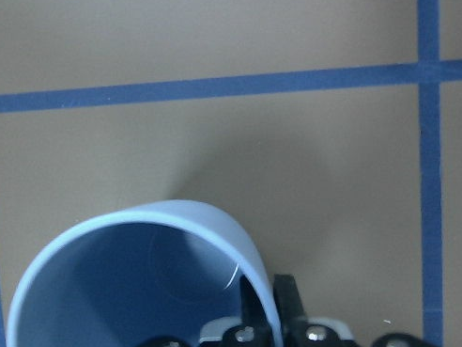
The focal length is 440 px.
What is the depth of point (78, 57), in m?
0.229
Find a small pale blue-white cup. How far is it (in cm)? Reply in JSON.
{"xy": [137, 274], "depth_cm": 21.7}
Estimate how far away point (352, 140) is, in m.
0.216
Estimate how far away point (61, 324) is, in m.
0.160
